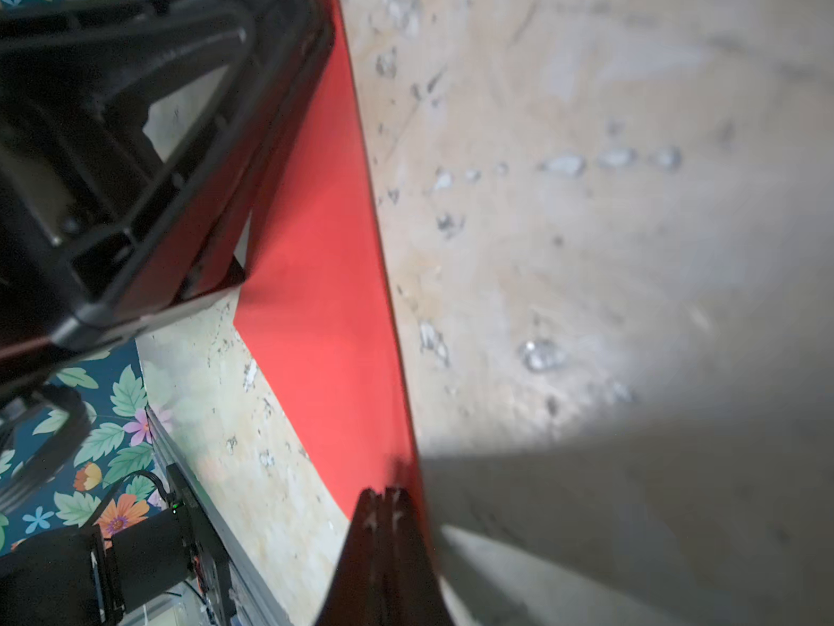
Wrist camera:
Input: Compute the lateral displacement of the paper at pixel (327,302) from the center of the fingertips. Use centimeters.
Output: 1.4cm left to line up with the paper at pixel (327,302).
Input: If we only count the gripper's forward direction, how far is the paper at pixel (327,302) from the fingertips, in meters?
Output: About 0.028m, forward only.
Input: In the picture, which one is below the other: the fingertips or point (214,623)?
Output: Point (214,623) appears below the fingertips in the picture.
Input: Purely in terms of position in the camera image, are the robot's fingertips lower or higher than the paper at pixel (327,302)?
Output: The robot's fingertips are lower in the camera image.
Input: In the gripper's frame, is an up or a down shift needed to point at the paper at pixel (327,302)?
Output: To aim directly at the paper at pixel (327,302), the end effector must shift, in its own frame, up.
